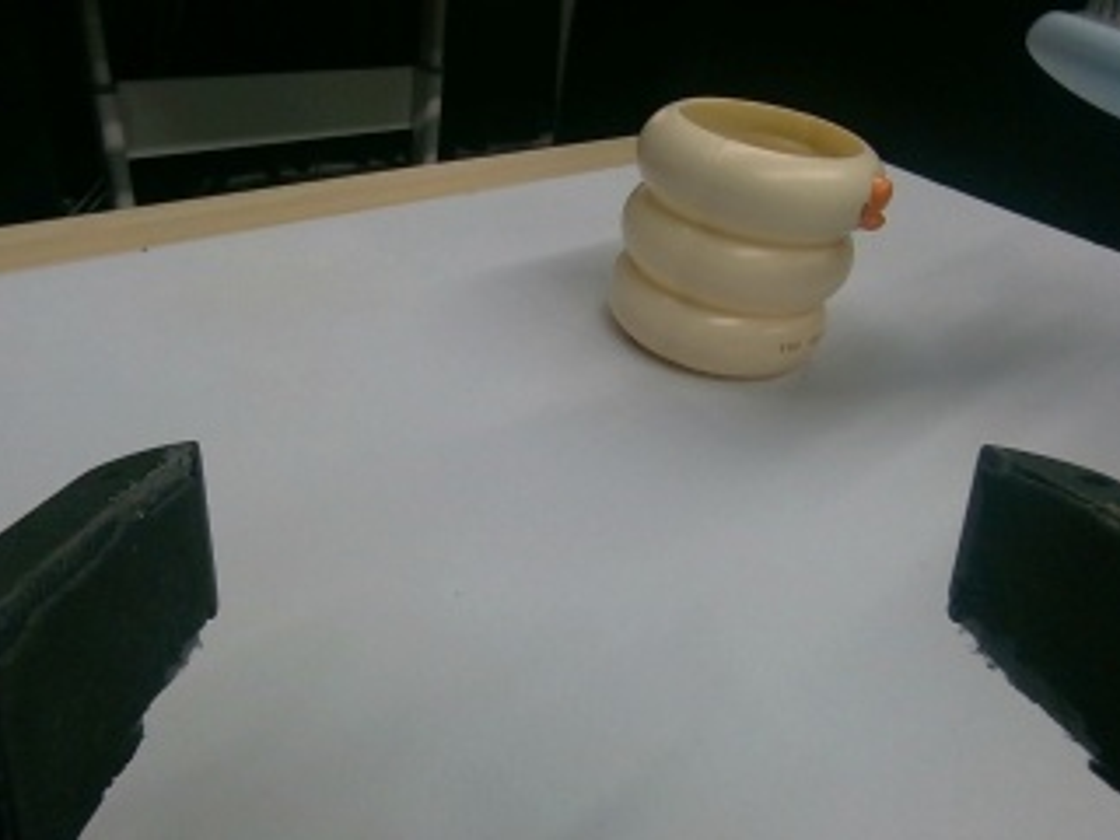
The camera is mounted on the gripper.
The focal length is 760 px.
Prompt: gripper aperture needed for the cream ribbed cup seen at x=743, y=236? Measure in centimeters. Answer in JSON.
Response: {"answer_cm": 10}

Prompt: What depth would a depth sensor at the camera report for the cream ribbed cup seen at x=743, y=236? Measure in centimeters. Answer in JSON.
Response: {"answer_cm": 30}

